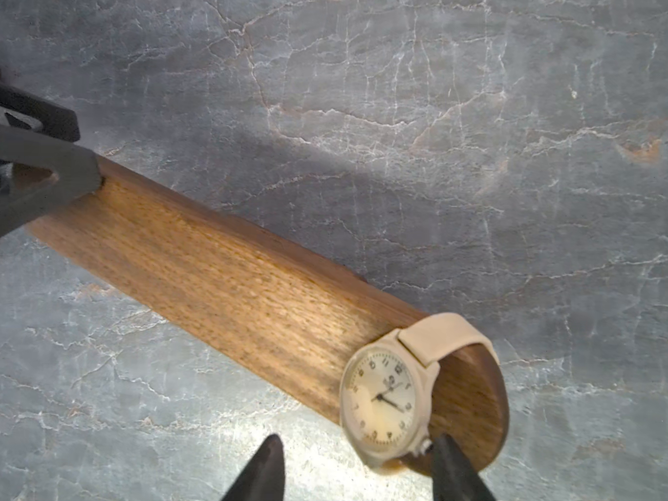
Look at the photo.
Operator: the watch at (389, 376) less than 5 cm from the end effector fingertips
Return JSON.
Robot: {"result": true}
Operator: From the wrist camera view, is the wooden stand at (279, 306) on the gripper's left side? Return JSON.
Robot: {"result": true}
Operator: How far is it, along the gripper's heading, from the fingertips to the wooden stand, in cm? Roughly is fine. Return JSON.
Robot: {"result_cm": 4}
